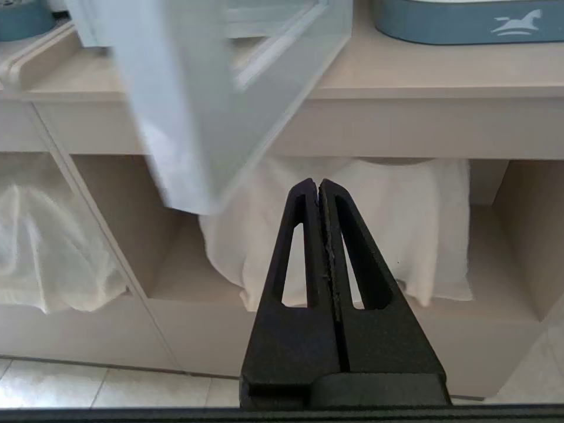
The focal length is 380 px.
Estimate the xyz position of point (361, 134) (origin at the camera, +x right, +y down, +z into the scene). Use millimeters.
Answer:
(101, -99, 489)

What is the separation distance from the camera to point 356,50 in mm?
524

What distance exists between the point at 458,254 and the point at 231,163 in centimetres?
64.6

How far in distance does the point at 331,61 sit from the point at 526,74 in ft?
0.763

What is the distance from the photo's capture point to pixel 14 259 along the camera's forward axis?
87.7 cm

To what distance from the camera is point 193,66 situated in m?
0.217

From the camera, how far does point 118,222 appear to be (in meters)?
0.729

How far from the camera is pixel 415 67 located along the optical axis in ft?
1.548

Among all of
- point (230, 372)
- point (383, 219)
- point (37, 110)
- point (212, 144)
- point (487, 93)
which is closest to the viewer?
point (212, 144)

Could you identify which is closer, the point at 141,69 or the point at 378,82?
the point at 141,69

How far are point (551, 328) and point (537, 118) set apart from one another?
0.967 m

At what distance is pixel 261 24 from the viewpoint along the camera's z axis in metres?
0.502

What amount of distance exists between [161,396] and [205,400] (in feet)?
0.428

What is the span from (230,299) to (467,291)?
500 millimetres

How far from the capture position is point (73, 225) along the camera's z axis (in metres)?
0.838

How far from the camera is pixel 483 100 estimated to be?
1.449 ft

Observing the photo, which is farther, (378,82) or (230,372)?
(230,372)

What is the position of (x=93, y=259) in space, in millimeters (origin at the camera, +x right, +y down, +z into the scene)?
(-420, 106, 856)

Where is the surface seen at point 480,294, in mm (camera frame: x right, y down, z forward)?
(417, 174, 794)

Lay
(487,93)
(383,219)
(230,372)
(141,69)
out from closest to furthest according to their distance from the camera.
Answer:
(141,69)
(487,93)
(383,219)
(230,372)

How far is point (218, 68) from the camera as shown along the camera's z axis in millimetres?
241

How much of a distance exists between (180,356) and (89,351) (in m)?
0.276

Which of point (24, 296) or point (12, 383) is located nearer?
point (24, 296)
